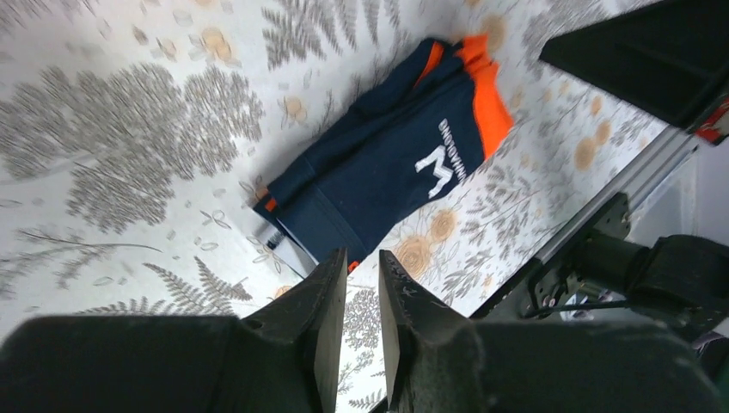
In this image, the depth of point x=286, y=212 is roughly 0.22 m.
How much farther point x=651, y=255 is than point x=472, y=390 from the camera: 0.36 m.
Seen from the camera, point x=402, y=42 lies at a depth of 0.28 m.
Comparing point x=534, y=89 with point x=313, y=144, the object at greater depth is point x=534, y=89.
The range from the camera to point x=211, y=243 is 0.24 m.
